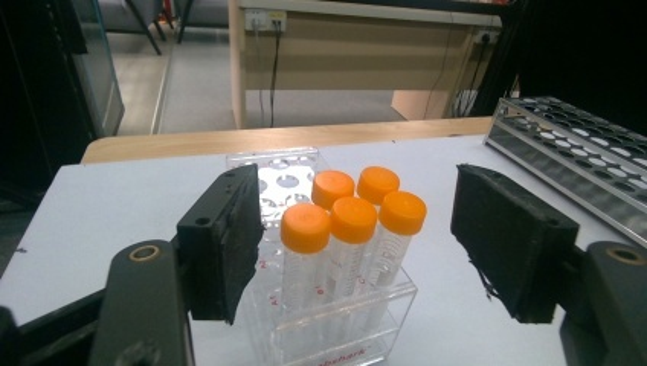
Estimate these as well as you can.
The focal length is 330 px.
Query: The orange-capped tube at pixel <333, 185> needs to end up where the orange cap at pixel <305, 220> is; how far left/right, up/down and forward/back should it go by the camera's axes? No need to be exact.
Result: 12 mm to the left; 14 mm down; 22 mm back
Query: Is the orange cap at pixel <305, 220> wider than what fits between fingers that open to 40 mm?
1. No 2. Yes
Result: 1. No
